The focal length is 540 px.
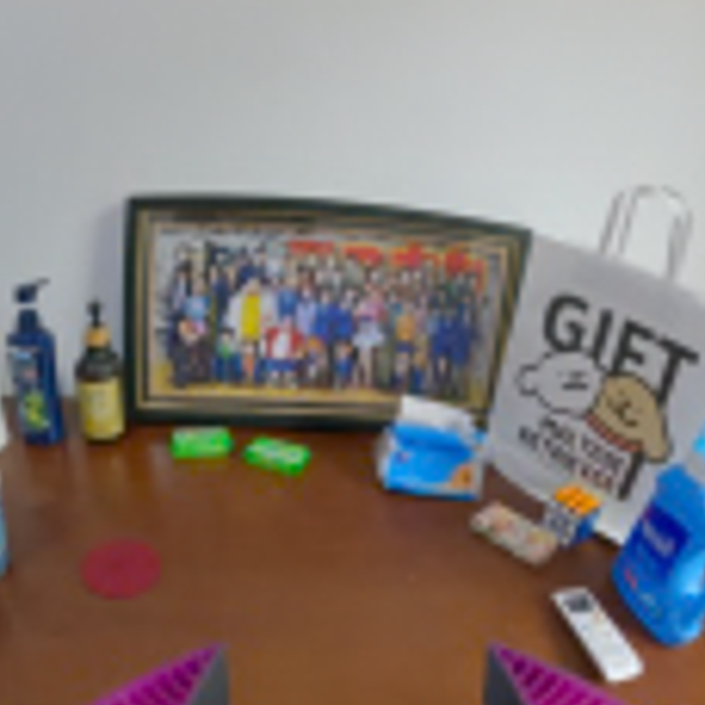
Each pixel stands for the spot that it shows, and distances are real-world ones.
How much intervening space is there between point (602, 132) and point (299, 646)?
2.868ft

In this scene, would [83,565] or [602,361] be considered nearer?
[83,565]

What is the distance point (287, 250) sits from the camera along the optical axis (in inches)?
30.65

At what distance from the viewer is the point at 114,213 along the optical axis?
0.764m

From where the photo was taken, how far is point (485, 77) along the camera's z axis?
74.9 cm

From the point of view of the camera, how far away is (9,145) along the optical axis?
0.694 m

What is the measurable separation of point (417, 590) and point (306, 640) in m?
0.138

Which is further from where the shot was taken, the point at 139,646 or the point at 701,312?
the point at 701,312

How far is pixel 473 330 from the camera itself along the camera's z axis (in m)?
0.837

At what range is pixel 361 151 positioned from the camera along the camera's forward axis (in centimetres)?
77.8

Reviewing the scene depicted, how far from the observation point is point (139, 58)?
2.246 ft

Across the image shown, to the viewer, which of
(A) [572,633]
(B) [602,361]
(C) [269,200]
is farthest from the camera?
(C) [269,200]

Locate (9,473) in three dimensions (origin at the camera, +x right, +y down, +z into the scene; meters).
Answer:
(-0.478, 0.145, 0.625)

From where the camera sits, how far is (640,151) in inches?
31.59

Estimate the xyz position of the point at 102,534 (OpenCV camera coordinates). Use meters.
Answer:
(-0.288, 0.197, 0.543)

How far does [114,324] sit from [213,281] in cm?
19.8

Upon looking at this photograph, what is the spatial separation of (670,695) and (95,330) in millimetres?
820

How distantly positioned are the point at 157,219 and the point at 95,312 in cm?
15.9

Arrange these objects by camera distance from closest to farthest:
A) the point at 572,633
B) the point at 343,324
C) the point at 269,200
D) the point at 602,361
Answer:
the point at 572,633 < the point at 602,361 < the point at 269,200 < the point at 343,324

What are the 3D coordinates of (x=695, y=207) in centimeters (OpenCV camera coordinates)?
(63.4, -30.5, 84.1)

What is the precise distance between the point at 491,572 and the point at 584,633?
0.449 feet

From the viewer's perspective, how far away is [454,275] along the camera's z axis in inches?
32.12

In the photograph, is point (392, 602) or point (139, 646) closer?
point (139, 646)
